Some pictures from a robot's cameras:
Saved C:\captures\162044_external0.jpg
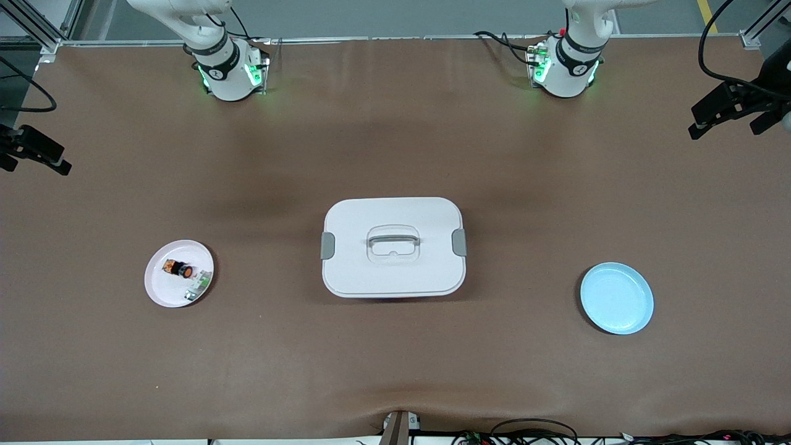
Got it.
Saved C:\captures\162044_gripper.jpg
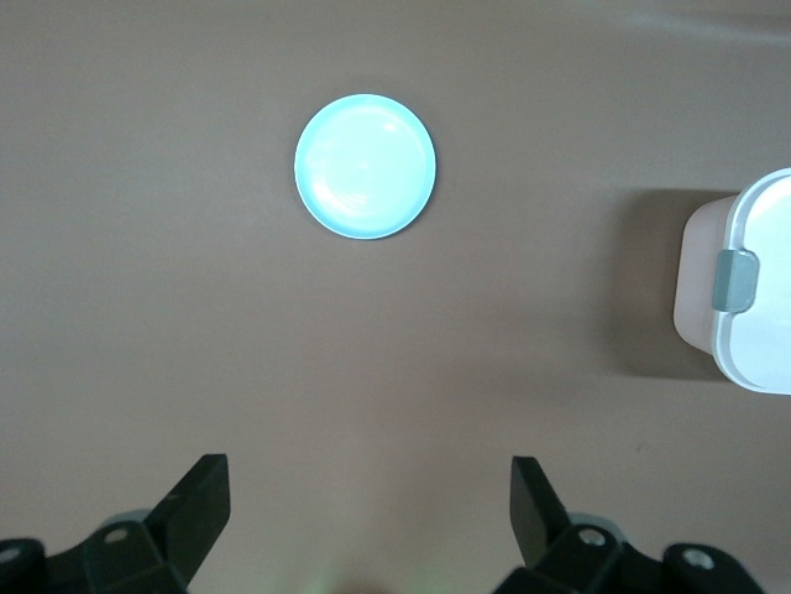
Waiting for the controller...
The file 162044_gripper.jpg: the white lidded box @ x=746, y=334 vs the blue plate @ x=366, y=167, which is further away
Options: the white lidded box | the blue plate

the blue plate

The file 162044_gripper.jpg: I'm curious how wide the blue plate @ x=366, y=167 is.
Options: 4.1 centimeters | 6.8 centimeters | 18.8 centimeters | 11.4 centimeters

18.8 centimeters

